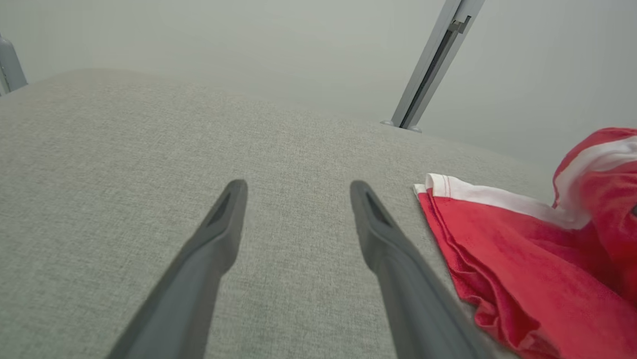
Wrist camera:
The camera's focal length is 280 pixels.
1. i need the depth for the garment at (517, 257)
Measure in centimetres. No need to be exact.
21 centimetres or so.
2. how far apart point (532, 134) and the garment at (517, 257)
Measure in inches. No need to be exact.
Just about 26 inches.
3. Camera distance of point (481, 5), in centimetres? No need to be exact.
It's roughly 54 centimetres from the lens.
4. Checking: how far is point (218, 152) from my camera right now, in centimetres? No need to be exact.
25 centimetres from the camera.
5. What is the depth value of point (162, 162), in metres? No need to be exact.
It's about 0.23 metres away.
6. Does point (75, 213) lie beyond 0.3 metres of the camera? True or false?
False
